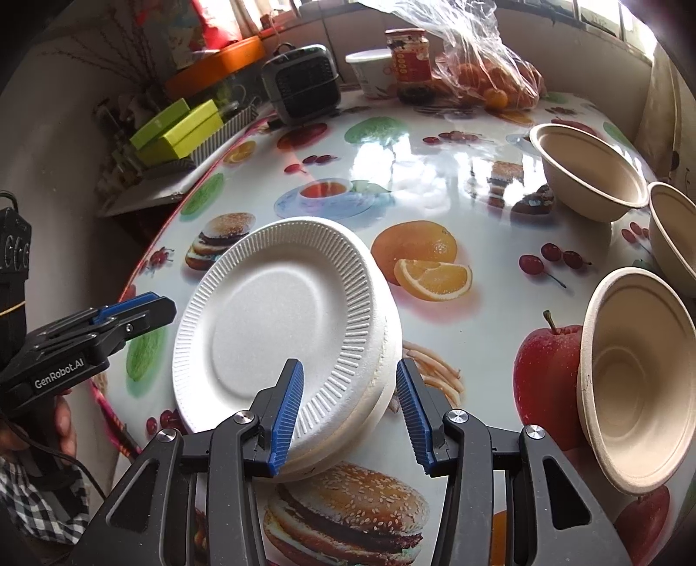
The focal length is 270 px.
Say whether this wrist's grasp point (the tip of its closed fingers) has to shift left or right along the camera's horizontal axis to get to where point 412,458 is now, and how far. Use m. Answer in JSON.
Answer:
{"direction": "right", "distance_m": 0.035}

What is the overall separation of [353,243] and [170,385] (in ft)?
0.650

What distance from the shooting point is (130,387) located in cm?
20.5

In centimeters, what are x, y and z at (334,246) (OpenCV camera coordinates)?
(-0.8, -3.3, 17.1)

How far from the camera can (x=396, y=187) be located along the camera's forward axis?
0.238 metres

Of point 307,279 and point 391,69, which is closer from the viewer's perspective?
point 307,279

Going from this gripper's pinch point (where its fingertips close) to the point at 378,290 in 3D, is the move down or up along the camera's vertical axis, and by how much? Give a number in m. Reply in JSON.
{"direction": "up", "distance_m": 0.040}

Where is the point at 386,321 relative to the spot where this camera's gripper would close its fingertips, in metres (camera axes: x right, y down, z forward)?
(0.020, -0.024, 0.011)

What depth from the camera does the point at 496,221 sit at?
0.623ft

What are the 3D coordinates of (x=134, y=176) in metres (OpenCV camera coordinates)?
(-0.711, -0.403, 0.620)

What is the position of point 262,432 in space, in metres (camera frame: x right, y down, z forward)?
(-0.026, 0.041, 0.072)

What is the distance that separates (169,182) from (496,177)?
623 mm

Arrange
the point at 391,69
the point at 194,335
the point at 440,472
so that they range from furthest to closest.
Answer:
the point at 391,69 > the point at 194,335 > the point at 440,472

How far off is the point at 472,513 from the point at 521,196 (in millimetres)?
248

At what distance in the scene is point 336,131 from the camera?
33.5cm

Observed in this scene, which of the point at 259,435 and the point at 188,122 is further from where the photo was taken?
the point at 188,122

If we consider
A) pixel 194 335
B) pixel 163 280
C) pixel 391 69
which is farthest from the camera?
pixel 391 69

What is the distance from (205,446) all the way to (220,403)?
0.357 ft

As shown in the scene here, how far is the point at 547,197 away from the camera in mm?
188

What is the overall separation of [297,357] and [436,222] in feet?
0.485

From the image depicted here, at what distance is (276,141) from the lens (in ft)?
1.233

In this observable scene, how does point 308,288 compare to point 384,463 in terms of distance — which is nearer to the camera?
point 384,463

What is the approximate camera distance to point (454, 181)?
22.5 centimetres

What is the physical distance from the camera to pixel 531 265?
163 millimetres

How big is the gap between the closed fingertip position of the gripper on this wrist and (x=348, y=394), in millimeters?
12

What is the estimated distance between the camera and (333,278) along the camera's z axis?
166 mm

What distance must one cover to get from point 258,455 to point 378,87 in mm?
519
